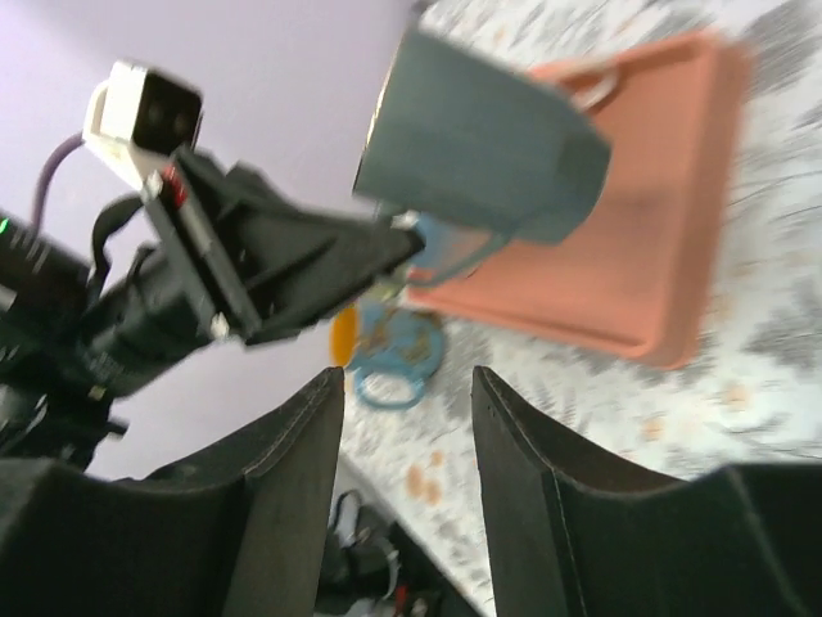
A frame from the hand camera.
For someone looking through this camera's viewfinder, is the tray near (642, 232) on their left or right?

right

To tow the tray near (642, 232) further from the centre of the photo, which side of it should the rope be tied to, left or right?

right

